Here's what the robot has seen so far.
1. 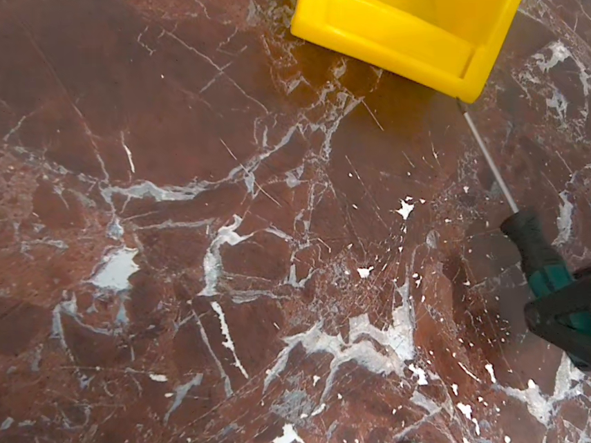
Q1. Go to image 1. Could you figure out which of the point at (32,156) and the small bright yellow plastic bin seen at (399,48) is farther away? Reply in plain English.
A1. Of the two, the point at (32,156) and the small bright yellow plastic bin seen at (399,48), the farther is the small bright yellow plastic bin seen at (399,48).

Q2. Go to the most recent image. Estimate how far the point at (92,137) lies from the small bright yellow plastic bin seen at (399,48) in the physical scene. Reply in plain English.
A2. Taking depth into account, the small bright yellow plastic bin seen at (399,48) and the point at (92,137) are 16.4 cm apart.

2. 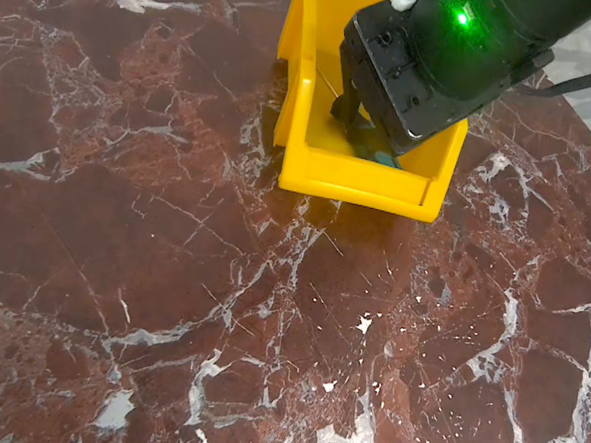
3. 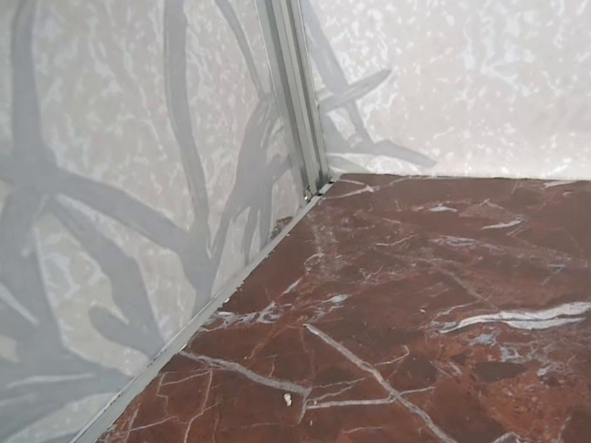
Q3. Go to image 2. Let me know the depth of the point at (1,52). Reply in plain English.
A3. The point at (1,52) lies at roughly 33.0 cm from the camera.

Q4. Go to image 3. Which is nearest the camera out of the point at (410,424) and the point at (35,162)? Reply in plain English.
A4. When the point at (410,424) and the point at (35,162) are compared by distance to the camera, the closer is the point at (410,424).

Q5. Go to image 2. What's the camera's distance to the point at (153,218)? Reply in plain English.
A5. The point at (153,218) sits 30.0 cm from the camera.

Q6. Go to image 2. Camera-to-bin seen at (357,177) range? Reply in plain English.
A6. From where the picture was taken, the bin seen at (357,177) is about 31.1 cm away.

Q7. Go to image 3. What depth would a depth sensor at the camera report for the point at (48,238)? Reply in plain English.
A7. The picture puts the point at (48,238) at a depth of 32.7 cm.

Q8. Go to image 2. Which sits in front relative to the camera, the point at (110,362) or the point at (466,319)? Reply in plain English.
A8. From the camera's viewpoint, the closer of the point at (110,362) and the point at (466,319) is the point at (110,362).

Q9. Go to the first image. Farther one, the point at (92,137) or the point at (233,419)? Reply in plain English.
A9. When the point at (92,137) and the point at (233,419) are compared by camera distance, the farther is the point at (92,137).

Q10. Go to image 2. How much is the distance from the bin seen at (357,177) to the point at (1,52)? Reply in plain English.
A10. The bin seen at (357,177) and the point at (1,52) are 23.8 cm apart.

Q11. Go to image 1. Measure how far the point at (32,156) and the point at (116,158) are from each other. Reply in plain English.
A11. The actual distance between the point at (32,156) and the point at (116,158) is close to 3.2 cm.

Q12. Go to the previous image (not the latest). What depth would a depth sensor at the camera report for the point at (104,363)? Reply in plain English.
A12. Relative to the camera, the point at (104,363) sits at a depth of 24.8 cm.

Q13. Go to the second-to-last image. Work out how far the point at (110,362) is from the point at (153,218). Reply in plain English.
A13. Straight-line distance, the point at (110,362) to the point at (153,218): 8.7 cm.

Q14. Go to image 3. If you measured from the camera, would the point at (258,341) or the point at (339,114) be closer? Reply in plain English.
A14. Of the two, the point at (258,341) and the point at (339,114), the one nearest the camera is the point at (258,341).

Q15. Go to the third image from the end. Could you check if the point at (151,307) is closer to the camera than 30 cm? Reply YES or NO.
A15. YES

